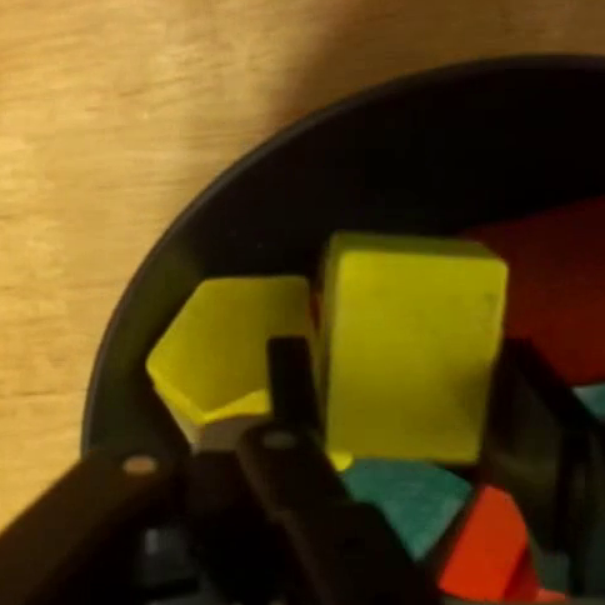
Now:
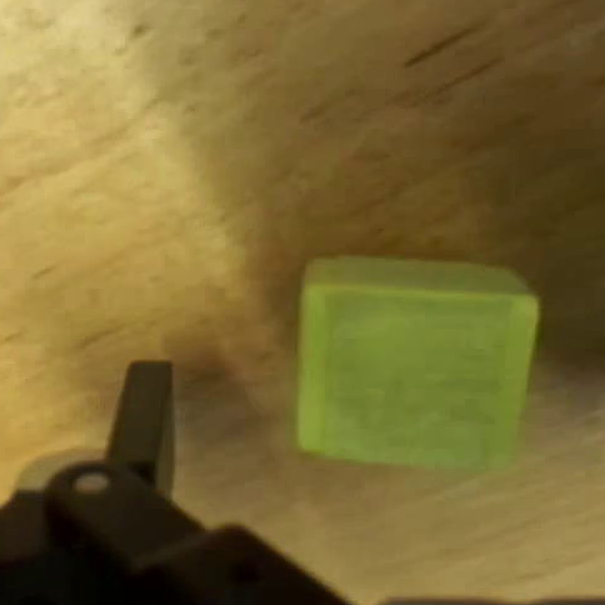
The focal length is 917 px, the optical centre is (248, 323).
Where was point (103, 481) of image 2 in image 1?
on the gripper
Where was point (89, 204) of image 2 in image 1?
out of view
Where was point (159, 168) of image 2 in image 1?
out of view
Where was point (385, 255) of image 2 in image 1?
out of view
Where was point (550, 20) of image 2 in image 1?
out of view
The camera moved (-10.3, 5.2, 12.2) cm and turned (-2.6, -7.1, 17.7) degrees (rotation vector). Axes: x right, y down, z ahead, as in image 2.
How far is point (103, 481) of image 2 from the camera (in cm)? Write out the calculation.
Match in image 1: it moves with the camera, so can't triangulate
Depth by eye ≈ 11.5 cm
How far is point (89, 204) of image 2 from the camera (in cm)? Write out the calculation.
Match in image 1: out of view, so can't triangulate
Depth by eye ≈ 16.2 cm
